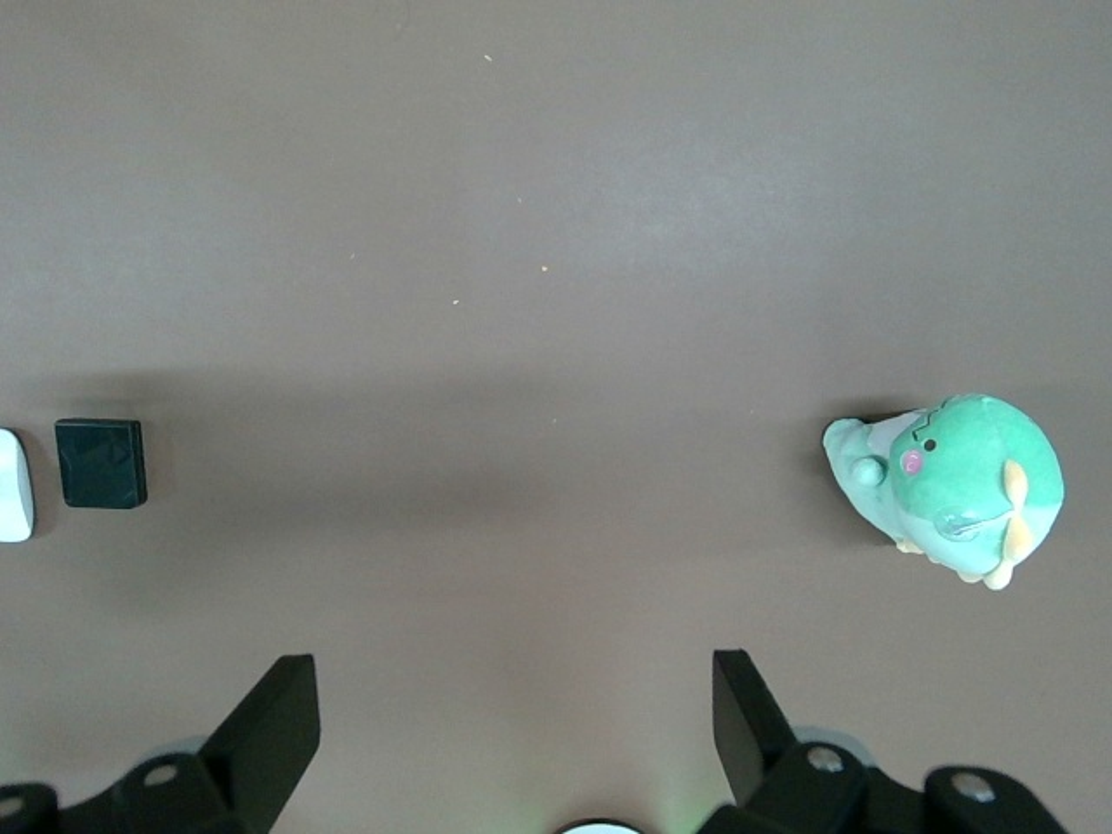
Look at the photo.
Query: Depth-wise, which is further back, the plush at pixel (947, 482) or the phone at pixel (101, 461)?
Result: The phone
